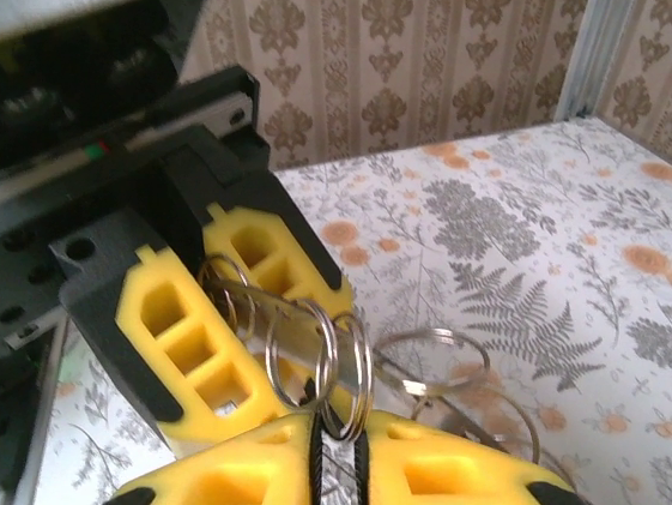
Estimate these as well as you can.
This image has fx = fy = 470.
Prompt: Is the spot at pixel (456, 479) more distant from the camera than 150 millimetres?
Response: no

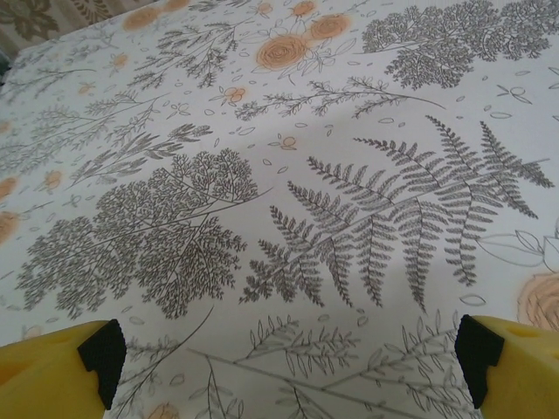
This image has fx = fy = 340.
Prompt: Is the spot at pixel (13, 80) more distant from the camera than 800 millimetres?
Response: no

